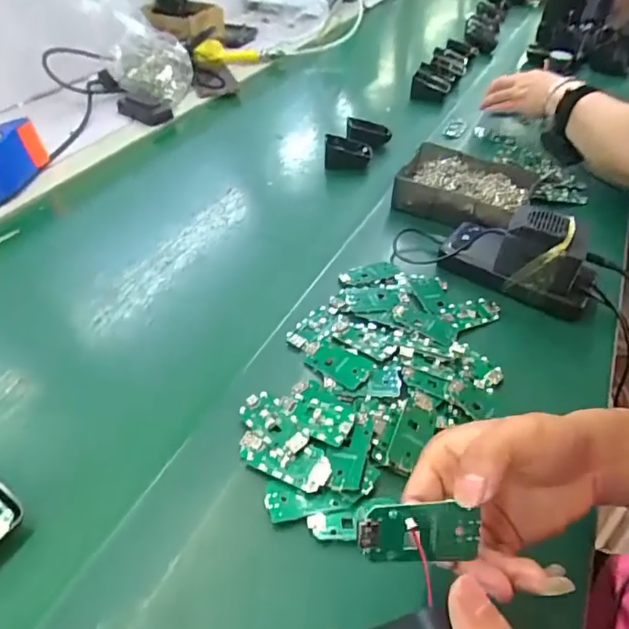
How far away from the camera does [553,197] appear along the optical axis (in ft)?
2.352

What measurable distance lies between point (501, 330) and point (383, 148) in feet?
1.334

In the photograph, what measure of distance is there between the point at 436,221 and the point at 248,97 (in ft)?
1.904

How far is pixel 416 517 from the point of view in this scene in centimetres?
26.1

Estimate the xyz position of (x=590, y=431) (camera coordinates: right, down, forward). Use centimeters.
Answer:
(16.7, 7.1, 31.9)

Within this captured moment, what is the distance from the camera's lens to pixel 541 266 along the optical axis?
51.9 cm

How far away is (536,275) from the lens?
0.526 m

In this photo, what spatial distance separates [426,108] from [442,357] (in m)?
0.679

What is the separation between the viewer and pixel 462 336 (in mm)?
515

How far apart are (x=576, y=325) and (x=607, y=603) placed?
0.249 metres

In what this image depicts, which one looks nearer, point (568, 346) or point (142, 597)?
point (142, 597)

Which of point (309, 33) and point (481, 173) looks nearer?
point (481, 173)

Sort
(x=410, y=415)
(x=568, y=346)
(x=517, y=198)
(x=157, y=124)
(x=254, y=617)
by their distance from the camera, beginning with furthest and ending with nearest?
(x=157, y=124) > (x=517, y=198) > (x=568, y=346) > (x=410, y=415) > (x=254, y=617)

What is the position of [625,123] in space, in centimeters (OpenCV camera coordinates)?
(39.1, -24.1, 66.8)

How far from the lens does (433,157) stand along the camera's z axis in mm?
730

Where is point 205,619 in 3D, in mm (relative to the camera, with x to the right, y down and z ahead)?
(-66, 186, 324)

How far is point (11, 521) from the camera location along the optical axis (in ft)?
1.164

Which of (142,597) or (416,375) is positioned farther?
(416,375)

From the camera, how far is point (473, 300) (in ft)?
1.794

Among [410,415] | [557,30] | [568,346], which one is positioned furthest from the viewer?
[557,30]

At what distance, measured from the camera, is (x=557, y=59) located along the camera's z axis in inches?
43.89

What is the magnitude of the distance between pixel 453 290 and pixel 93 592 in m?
0.415

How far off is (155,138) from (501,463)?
80.7 cm
